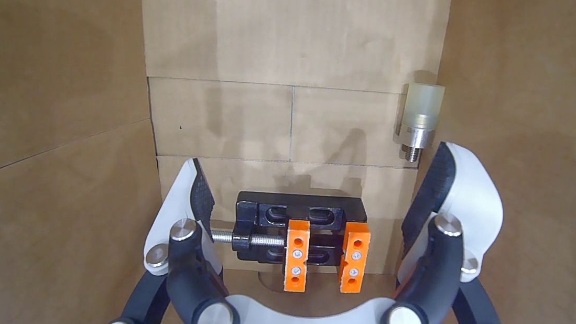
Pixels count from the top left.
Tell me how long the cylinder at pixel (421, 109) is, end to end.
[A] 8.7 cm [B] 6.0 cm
[B] 6.0 cm
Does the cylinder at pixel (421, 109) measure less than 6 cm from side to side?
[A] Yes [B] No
[A] Yes
